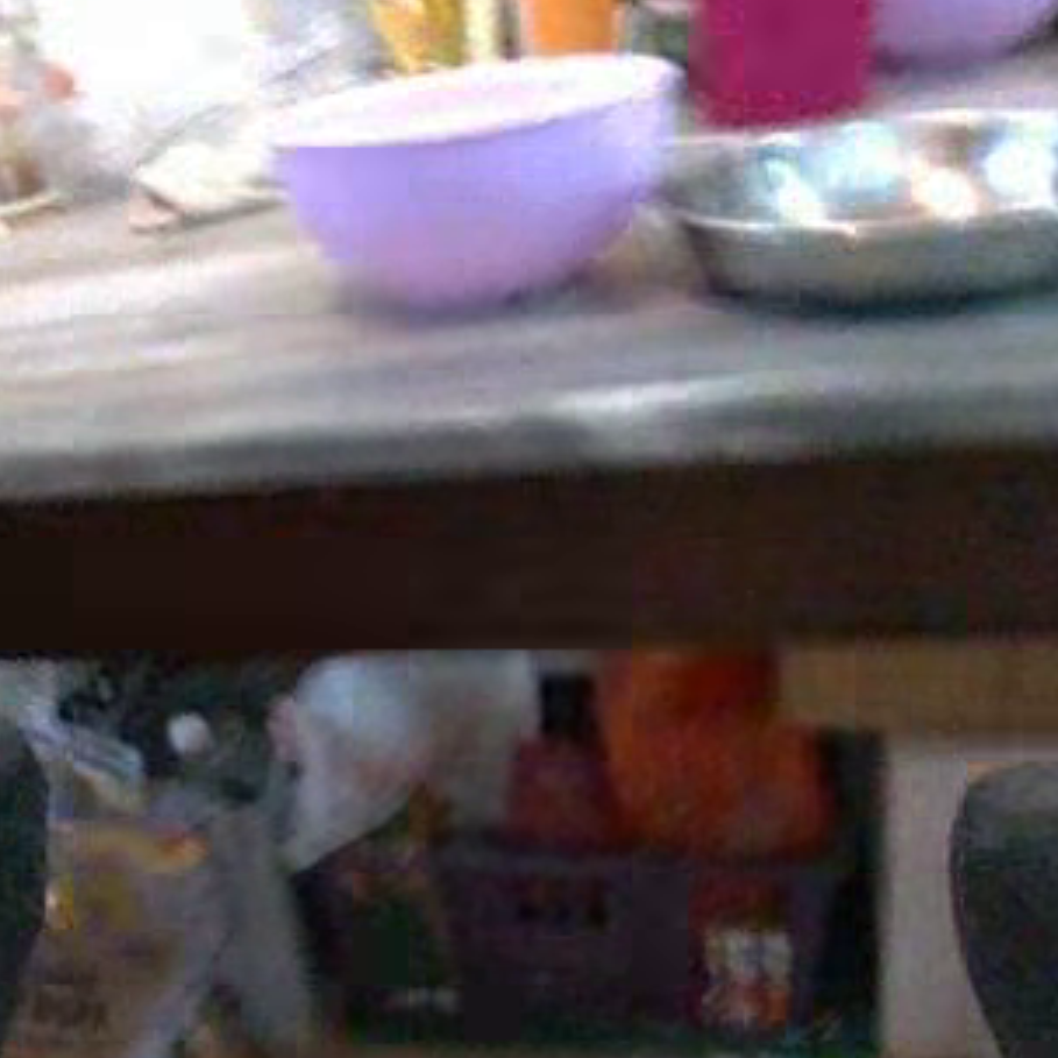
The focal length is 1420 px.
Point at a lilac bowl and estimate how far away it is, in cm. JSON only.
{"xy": [476, 162], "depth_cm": 41.8}
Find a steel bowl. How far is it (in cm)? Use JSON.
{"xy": [906, 190], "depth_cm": 47.2}
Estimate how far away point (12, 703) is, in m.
1.050
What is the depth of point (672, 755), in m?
0.993
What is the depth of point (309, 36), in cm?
93.3
